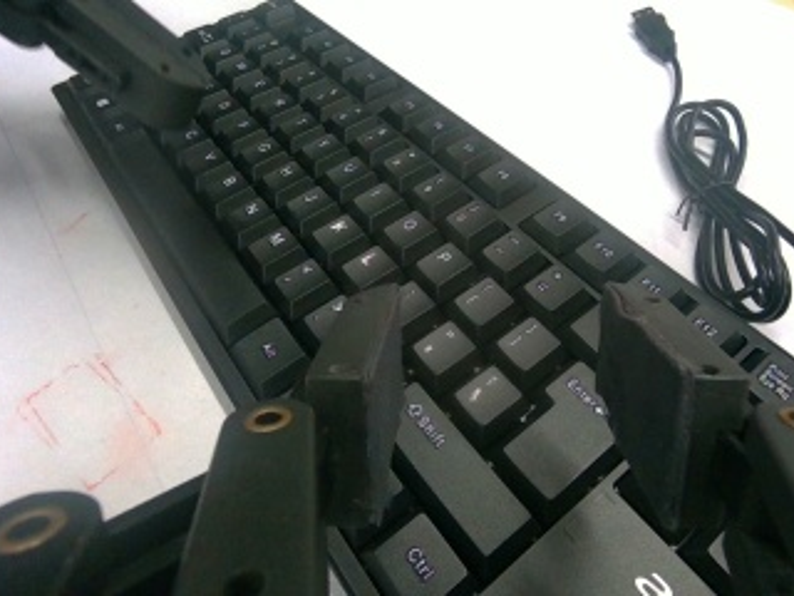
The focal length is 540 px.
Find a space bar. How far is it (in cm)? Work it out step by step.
Position in the image: (229, 296)
Edges: (168, 247), (207, 220)
Size in the image = √((207 - 168)² + (247 - 220)²) = 47 px
Physical size ≈ 1.5 cm
Distance from the camera = focal length × physical size / size in the image = 540 × 1.5 / 47 = 17.2 cm
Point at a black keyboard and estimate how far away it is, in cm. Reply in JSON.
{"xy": [328, 192], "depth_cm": 19.7}
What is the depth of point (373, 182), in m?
0.20
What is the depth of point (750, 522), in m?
0.07
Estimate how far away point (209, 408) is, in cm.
16.4
